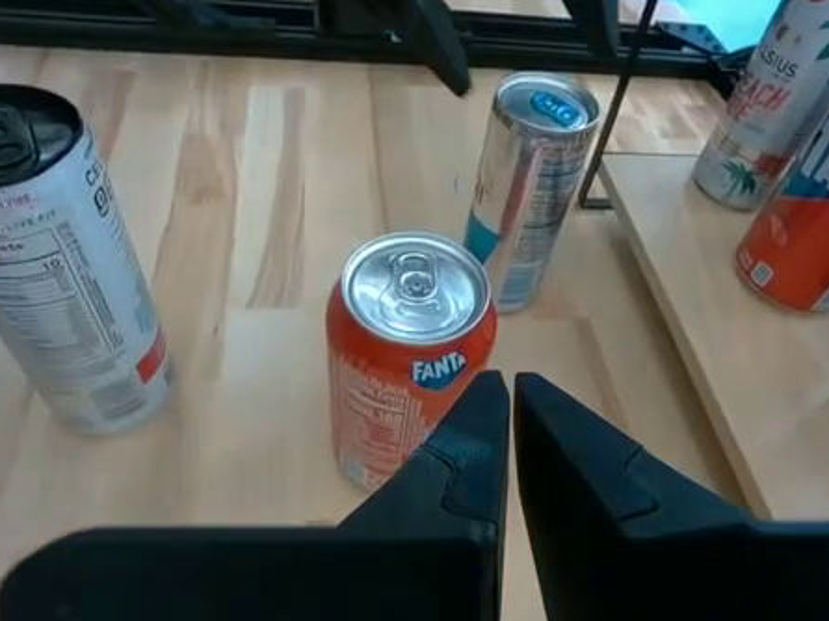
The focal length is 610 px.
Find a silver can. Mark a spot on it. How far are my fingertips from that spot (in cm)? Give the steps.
Where the fingertips would meet: pixel (523, 400), depth ~ 10.9 cm
Silver can: pixel (545, 116), depth ~ 28.6 cm
Ahead = object depth - fingertip depth = 28.6 - 10.9 = 17.7 cm
Right of the fingertips ~ 2.8 cm
Down from the fingertips ~ -10.5 cm
Distance = sqrt(ahead**2 + right**2 + down**2) = sqrt(17.7**2 + 2.8**2 + (-10.5)**2) = 20.8 cm
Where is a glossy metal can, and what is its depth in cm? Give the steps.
Position in the image: (413, 315)
Opposite edges: (330, 363), (488, 355)
Size in the image = sqrt((488 - 330)**2 + (363 - 355)**2) = 158 px
Physical size ~ 5.8 cm
Distance = focal length * physical size / size in the image = 610 * 5.8 / 158 = 22.4 cm
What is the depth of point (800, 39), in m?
0.324
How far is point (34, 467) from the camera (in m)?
0.274
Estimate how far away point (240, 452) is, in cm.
29.4
